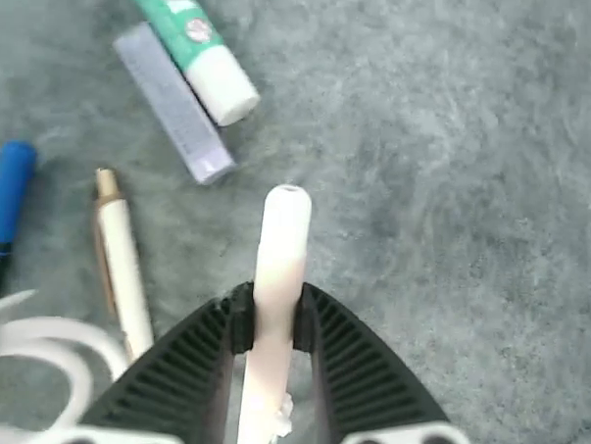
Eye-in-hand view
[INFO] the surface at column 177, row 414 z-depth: 0.084m
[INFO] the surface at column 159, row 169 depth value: 0.186m
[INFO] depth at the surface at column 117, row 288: 0.185m
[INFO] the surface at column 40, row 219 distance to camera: 0.190m
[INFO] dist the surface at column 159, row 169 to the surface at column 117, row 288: 0.053m
